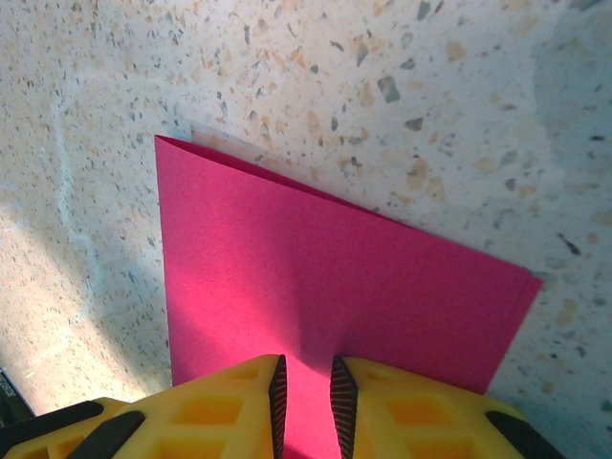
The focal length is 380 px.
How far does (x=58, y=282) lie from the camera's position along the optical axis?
0.202 metres

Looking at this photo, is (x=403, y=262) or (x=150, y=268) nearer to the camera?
(x=403, y=262)

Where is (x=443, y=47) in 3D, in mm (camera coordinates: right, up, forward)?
(21, 29, 58)

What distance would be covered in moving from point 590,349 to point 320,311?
51mm

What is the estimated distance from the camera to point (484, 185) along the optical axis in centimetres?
6.1

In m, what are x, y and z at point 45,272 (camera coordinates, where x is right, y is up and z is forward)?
(-0.149, -0.022, 0.211)

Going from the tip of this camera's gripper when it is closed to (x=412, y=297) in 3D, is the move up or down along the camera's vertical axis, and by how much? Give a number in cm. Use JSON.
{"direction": "up", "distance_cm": 2.2}

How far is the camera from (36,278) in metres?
0.225

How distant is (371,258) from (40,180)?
175 mm

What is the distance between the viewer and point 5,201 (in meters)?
0.218

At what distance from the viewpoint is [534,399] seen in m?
0.066

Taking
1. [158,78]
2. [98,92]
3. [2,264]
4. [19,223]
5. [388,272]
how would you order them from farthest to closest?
1. [2,264]
2. [19,223]
3. [98,92]
4. [158,78]
5. [388,272]

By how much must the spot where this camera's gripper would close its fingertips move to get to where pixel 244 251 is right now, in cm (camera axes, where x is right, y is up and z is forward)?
(-1.8, 3.0, 0.5)

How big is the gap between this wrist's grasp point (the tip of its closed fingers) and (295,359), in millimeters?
8

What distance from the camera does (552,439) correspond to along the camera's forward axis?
66 millimetres

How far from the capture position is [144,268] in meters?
0.138

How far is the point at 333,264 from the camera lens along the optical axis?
82mm

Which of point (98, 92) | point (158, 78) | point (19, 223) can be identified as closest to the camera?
point (158, 78)

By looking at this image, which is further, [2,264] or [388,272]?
[2,264]

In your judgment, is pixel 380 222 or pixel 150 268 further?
pixel 150 268

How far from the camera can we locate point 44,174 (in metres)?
0.171

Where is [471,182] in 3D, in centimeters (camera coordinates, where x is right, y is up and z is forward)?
(2.7, 0.8, 6.2)

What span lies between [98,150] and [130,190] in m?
0.021

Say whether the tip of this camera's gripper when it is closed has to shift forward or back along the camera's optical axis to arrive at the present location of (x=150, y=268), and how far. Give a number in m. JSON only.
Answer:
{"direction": "forward", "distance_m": 0.042}

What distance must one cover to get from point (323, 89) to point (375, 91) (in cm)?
1.1

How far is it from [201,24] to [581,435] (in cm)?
11.2

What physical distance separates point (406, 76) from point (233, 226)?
2.18 inches
